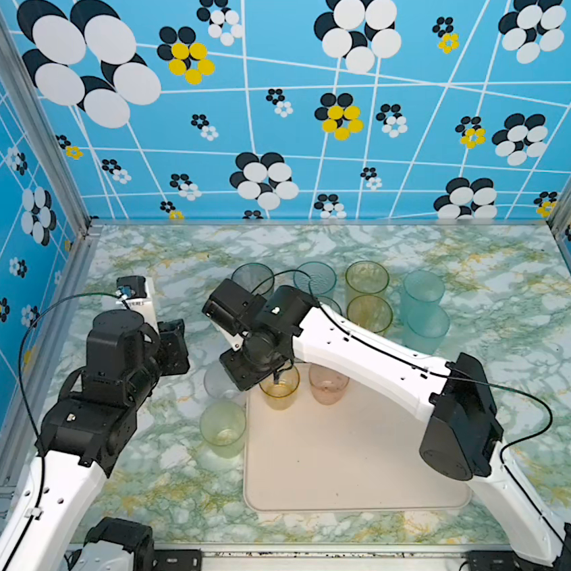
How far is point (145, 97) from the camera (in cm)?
101.2
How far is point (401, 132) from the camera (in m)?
1.08
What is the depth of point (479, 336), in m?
1.03
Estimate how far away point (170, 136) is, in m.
1.09
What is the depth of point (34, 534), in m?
0.45
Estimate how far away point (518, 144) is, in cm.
110.1
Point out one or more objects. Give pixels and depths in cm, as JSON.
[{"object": "tall yellow-olive tumbler", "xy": [364, 273], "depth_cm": 97.6}]
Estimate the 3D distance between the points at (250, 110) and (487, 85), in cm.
48.2
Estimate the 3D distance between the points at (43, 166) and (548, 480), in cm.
117.0
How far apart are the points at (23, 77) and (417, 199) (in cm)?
89.6
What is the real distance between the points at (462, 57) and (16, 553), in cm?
100.8
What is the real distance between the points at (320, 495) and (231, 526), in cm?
15.2
